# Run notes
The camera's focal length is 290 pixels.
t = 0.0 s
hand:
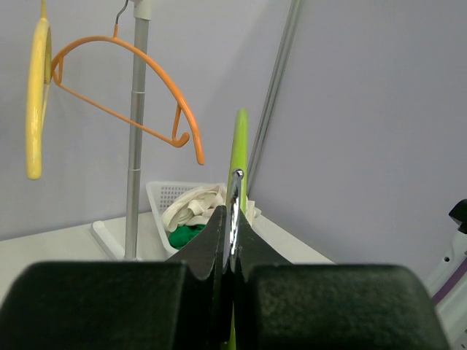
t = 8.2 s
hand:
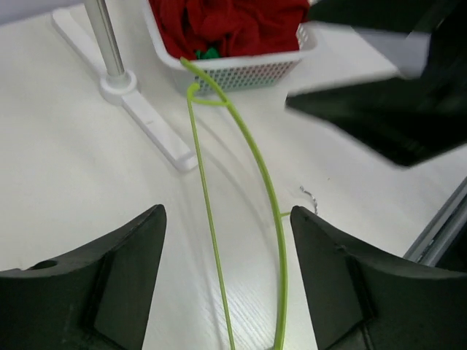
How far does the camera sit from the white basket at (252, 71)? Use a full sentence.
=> The z-distance from the camera to the white basket at (252, 71) is 17.4 inches.
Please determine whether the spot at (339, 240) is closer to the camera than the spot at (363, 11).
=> Yes
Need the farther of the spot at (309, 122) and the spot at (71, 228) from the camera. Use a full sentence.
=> Of the spot at (309, 122) and the spot at (71, 228), the one with the larger depth is the spot at (309, 122).
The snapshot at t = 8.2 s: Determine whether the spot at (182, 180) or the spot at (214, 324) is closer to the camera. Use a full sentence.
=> Measured from the camera, the closer of the spot at (182, 180) and the spot at (214, 324) is the spot at (214, 324).
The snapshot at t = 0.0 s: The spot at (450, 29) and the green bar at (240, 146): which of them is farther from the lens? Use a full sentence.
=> Checking the spot at (450, 29) against the green bar at (240, 146), the farther from the camera turns out to be the spot at (450, 29).
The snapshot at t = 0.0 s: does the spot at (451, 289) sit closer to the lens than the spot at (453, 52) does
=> Yes
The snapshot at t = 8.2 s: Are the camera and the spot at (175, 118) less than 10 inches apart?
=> No
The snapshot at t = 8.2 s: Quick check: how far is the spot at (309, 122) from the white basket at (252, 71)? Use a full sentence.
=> The distance from the spot at (309, 122) to the white basket at (252, 71) is 5.6 inches.
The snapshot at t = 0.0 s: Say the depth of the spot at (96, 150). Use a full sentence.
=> The depth of the spot at (96, 150) is 27.4 inches.
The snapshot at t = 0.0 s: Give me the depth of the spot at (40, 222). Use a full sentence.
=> The scene depth at the spot at (40, 222) is 26.6 inches.
